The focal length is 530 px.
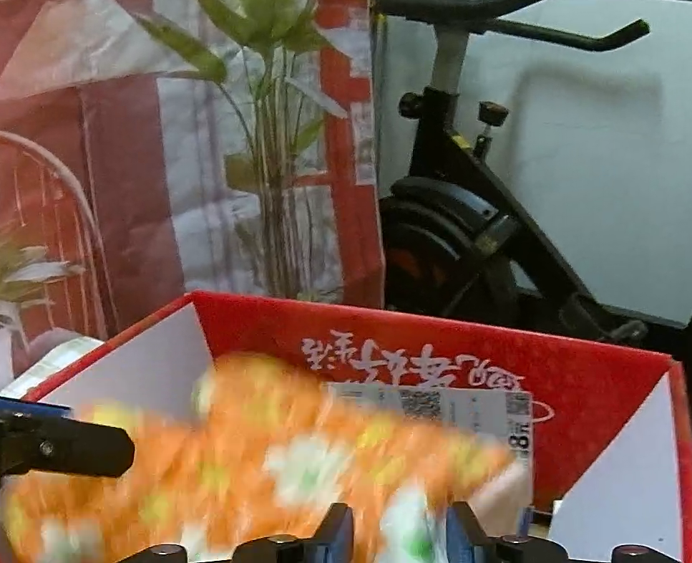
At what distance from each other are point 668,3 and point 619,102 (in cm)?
25.8

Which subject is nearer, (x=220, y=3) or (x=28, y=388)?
(x=28, y=388)

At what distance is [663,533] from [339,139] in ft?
2.740

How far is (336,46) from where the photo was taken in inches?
33.48

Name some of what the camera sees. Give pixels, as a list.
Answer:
- orange flowered cloth (252, 461)

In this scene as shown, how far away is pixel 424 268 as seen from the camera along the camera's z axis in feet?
3.521

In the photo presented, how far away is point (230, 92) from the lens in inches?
29.16

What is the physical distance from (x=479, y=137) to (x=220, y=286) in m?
0.523

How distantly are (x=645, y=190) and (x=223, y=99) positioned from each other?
832mm

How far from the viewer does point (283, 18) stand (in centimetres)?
76.9

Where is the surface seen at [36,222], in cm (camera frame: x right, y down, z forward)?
(-38.1, -9.0, 58.1)

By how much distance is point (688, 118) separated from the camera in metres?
0.880

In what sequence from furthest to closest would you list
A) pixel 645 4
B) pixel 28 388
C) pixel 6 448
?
pixel 645 4
pixel 28 388
pixel 6 448

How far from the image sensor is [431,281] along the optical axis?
106.9cm

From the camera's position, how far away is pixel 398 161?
1109mm

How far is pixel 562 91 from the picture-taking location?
106.3 centimetres

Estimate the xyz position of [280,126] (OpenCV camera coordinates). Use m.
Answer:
(-0.105, -0.246, 0.815)

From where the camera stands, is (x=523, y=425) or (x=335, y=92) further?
(x=335, y=92)
